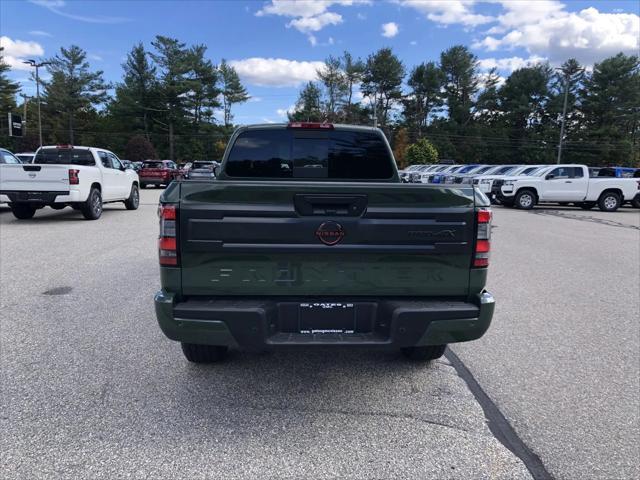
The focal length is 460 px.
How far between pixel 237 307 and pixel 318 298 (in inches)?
20.4

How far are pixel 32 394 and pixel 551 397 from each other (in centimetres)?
383

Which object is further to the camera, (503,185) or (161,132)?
(161,132)

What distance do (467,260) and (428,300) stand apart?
360 millimetres

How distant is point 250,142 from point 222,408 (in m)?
2.52

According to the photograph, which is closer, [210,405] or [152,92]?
[210,405]

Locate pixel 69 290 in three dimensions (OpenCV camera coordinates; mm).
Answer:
(-3305, 666, 6059)

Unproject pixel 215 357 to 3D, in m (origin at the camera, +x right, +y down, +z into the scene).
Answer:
(-0.87, 0.98, 3.82)

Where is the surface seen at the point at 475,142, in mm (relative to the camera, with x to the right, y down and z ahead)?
(23939, -15010, 70688)

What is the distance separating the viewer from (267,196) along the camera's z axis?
9.25ft

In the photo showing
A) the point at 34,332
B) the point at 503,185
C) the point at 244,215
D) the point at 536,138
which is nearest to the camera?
the point at 244,215

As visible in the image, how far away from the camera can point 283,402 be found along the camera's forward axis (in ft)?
10.8

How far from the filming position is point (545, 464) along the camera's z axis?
266cm

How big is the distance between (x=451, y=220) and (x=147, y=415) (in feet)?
7.84

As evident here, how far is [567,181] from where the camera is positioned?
19797 mm

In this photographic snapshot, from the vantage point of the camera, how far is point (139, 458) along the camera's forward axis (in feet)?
8.68

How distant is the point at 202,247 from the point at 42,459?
1.49 metres

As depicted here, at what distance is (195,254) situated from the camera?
2836mm

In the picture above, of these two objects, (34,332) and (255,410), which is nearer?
(255,410)

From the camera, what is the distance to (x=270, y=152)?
14.8 ft

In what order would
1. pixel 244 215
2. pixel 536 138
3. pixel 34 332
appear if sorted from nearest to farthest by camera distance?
pixel 244 215 → pixel 34 332 → pixel 536 138

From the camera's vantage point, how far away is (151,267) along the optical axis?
7.47 meters

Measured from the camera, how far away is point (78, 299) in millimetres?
5684
